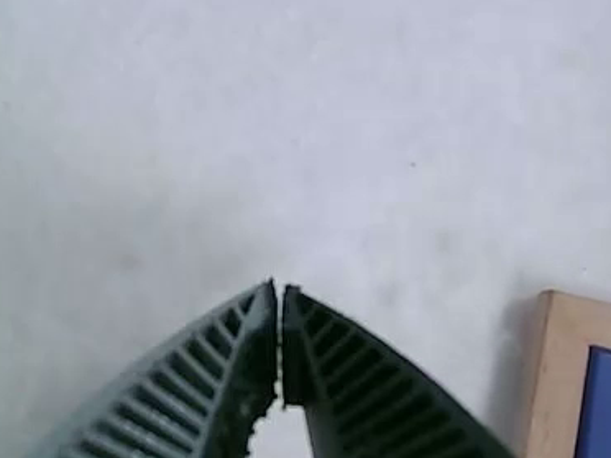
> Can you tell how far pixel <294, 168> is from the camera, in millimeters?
163 millimeters
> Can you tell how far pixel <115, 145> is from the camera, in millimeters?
159 millimeters
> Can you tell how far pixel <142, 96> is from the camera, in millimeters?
161 millimeters
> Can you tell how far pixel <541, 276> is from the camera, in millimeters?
164 millimeters
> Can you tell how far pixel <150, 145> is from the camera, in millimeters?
160 millimeters
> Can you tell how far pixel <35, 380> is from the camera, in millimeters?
153 millimeters
